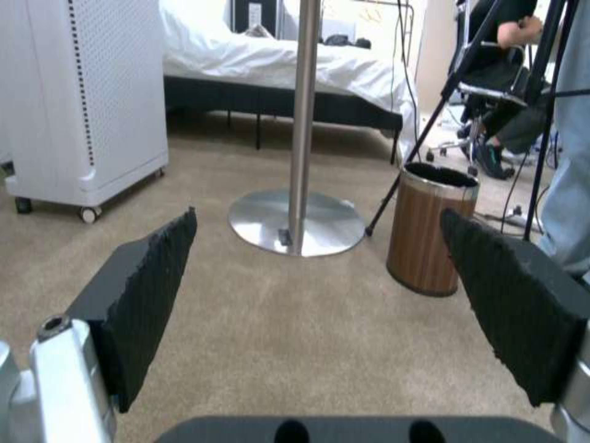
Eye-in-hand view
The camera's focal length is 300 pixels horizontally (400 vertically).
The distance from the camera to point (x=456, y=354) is 73.7 centimetres.
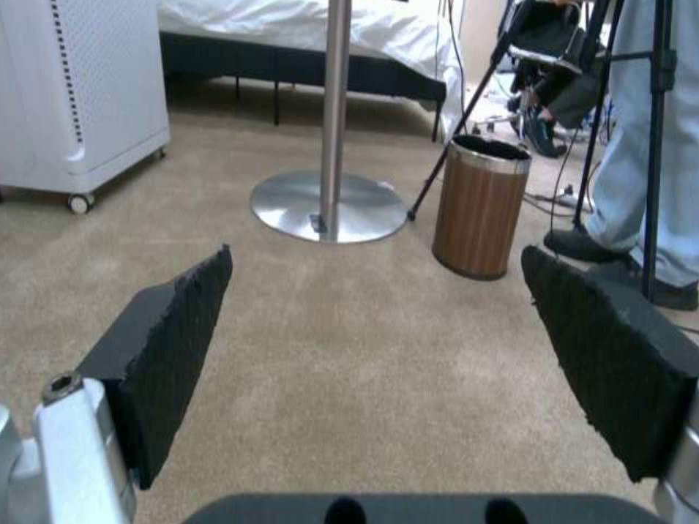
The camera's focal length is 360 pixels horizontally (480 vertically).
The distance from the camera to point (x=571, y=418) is 67.8 centimetres.
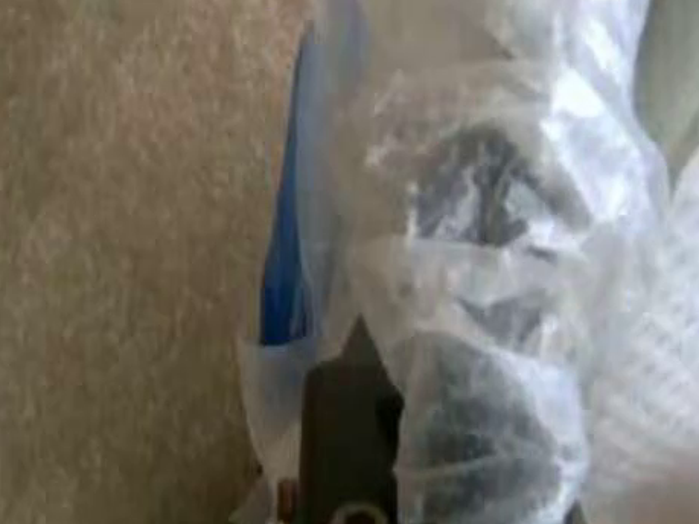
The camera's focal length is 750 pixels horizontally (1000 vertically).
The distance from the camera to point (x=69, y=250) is 36.0 centimetres.
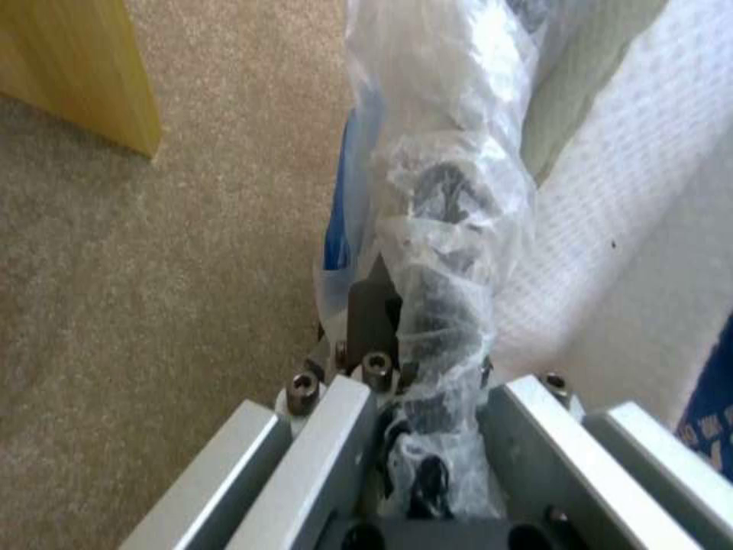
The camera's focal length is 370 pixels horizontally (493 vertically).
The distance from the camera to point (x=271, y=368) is 35.7 centimetres.
